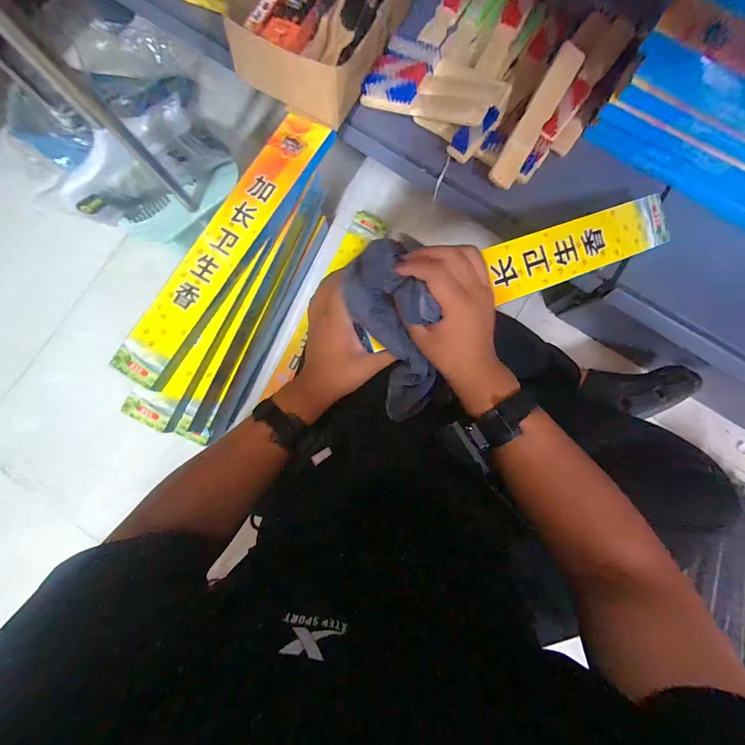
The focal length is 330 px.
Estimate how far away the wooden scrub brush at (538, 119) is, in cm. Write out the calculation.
Opposite edges: (576, 46), (496, 186)
Actual size across the view ≈ 23.8 cm
Size in pixels = √((576 - 496)² + (186 - 46)²) = 161 px
Depth = focal length · actual size / size in pixels = 330 · 23.8 / 161 = 48.8 cm
